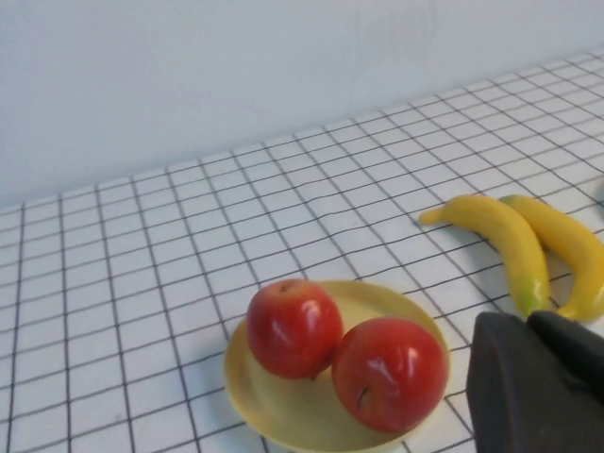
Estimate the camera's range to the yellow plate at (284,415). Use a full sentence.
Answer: From the look of it, the yellow plate at (284,415) is 44 centimeters from the camera.
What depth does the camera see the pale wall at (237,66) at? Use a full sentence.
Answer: The distance from the camera to the pale wall at (237,66) is 73 centimeters.
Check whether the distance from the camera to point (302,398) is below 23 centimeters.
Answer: no
